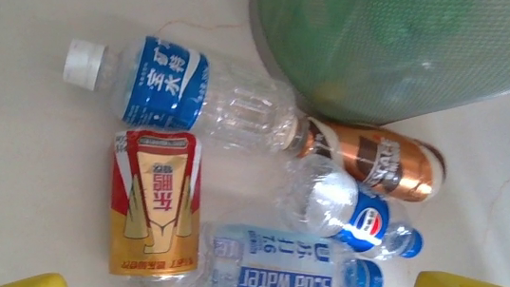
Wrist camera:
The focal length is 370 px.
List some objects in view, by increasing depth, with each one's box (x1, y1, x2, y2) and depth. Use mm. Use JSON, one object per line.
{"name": "clear plastic bottle", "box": [64, 36, 297, 152], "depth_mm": 235}
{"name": "clear bottle blue label", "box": [123, 36, 209, 130], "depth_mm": 238}
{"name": "soda water bottle", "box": [278, 154, 423, 259], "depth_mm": 274}
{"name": "clear bottle blue label", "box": [332, 183, 389, 252], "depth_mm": 293}
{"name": "bottle with gold label", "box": [288, 117, 445, 201], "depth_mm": 317}

